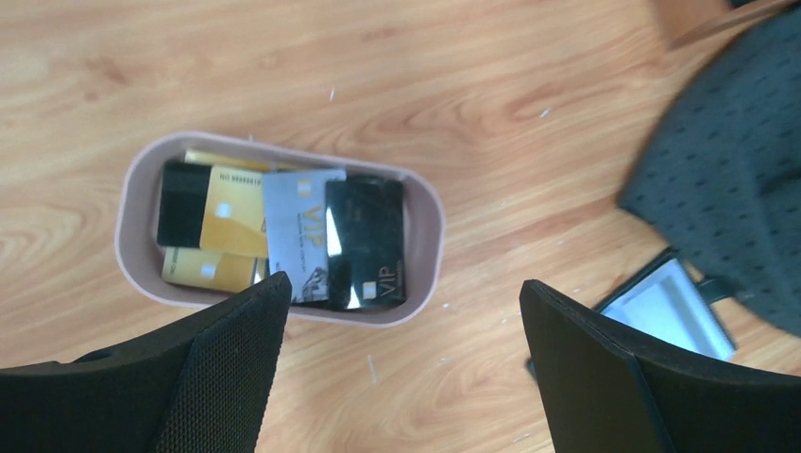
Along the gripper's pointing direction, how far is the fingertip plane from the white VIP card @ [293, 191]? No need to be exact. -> 108mm
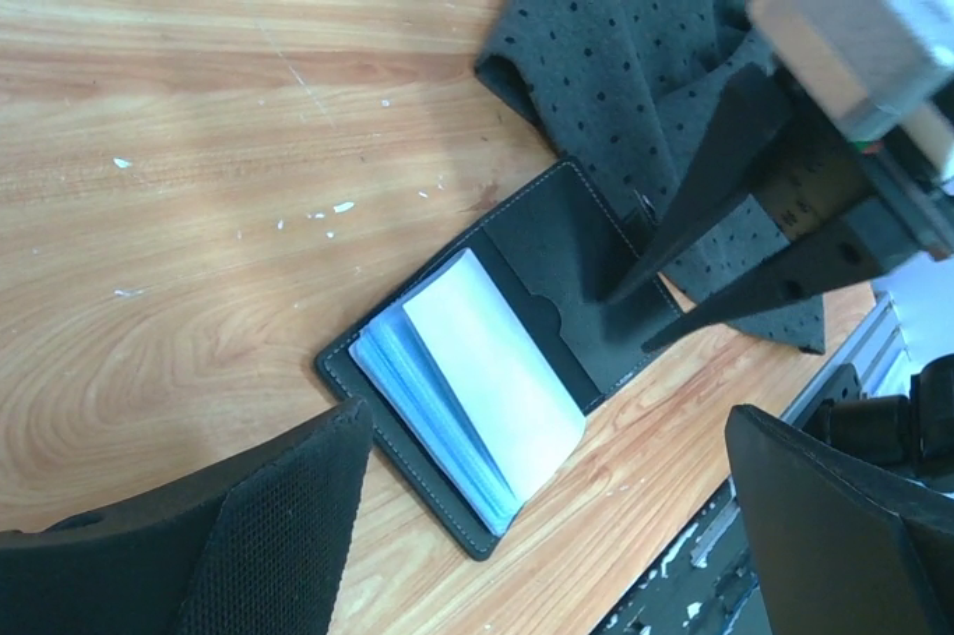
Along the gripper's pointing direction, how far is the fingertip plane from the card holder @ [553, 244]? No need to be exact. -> 138mm
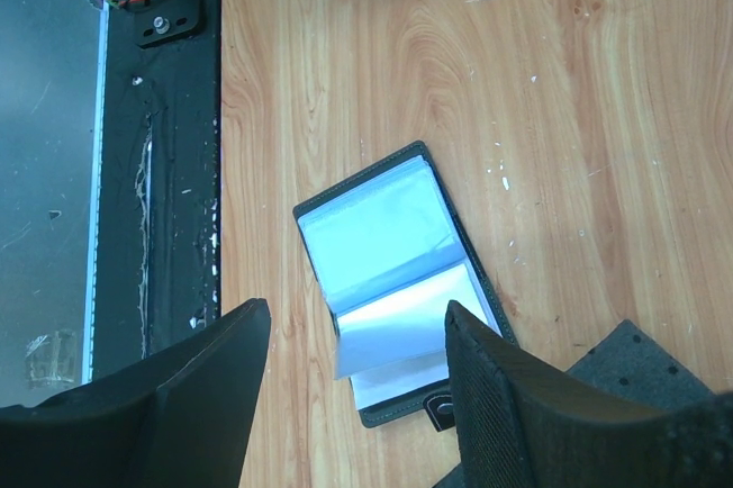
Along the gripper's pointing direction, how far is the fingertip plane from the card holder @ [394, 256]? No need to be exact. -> 113mm
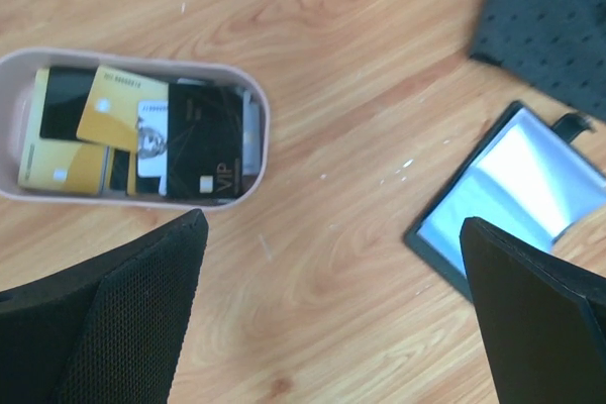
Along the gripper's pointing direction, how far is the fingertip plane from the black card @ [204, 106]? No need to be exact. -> 156mm
